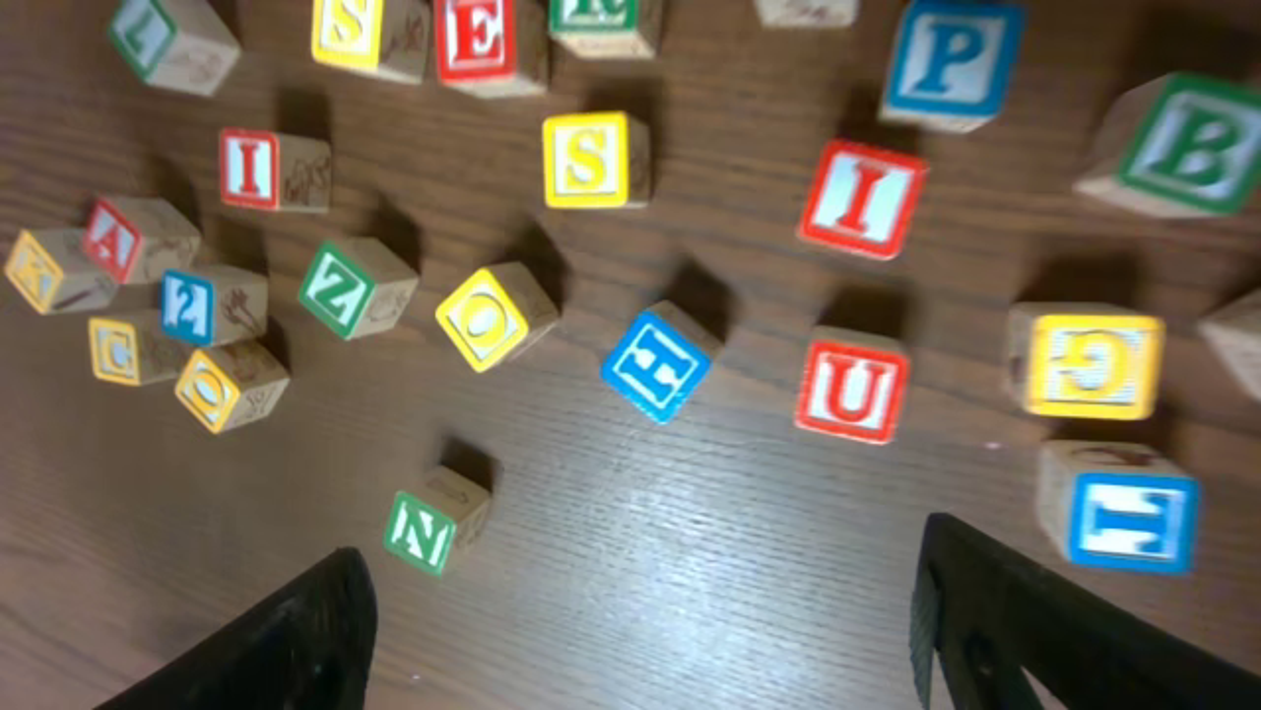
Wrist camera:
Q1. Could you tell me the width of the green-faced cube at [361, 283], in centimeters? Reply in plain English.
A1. A gripper closing on the green-faced cube at [361, 283] needs an opening of about 4.1 centimeters.

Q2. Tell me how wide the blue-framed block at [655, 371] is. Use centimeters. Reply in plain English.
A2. The physical width of the blue-framed block at [655, 371] comes out to 3.1 centimeters.

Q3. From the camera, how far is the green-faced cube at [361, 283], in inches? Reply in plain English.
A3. Measured from the camera, the green-faced cube at [361, 283] is 9.9 inches away.

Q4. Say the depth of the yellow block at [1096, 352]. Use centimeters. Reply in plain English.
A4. The distance from the camera to the yellow block at [1096, 352] is 18.2 centimeters.

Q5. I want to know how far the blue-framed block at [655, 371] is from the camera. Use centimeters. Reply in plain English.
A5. The blue-framed block at [655, 371] lies at roughly 22.2 centimeters from the camera.

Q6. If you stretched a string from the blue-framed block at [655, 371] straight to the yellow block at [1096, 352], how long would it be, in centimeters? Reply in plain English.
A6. As the crow flies, the blue-framed block at [655, 371] to the yellow block at [1096, 352] is 13.2 centimeters.

